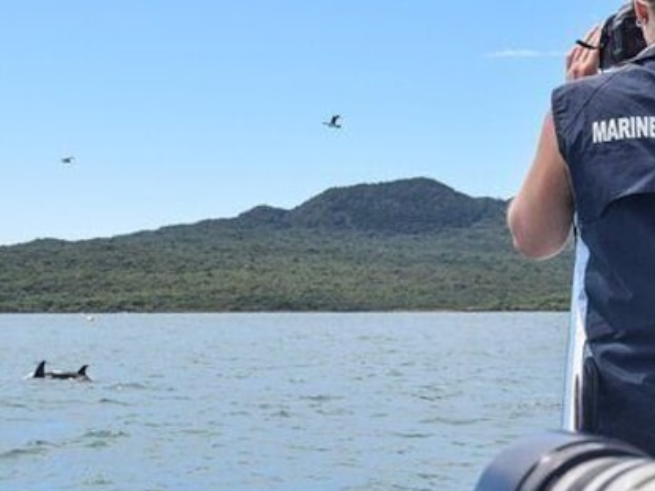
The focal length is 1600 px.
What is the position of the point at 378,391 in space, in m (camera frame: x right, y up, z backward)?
(1.31, -3.74, -41.04)

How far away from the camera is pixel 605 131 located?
10.2ft

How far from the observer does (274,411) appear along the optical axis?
33.5 m

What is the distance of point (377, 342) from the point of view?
79.2 m

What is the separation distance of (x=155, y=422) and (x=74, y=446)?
5030mm

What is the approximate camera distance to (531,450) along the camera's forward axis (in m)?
1.96

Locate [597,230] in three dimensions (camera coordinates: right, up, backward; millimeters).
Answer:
(534, 30, -3157)

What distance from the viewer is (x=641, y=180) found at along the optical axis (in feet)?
10.1

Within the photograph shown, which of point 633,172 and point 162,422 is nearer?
point 633,172

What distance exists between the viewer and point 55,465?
2286 cm

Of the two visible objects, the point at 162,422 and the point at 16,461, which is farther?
the point at 162,422

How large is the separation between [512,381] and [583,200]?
42460 mm

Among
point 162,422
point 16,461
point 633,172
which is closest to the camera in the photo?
point 633,172

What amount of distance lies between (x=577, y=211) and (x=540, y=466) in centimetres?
139

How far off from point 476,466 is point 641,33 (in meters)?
19.6

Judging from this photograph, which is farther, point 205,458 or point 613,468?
point 205,458

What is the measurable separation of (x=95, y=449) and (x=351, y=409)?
9968 mm

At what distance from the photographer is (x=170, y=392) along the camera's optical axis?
40607 millimetres

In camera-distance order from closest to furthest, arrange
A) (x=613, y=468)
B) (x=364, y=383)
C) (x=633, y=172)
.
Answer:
(x=613, y=468), (x=633, y=172), (x=364, y=383)

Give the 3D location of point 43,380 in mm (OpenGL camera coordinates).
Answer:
(-8010, -3803, -45440)

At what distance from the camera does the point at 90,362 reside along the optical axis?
58.9m

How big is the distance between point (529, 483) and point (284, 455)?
2231 centimetres

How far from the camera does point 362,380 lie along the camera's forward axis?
1828 inches
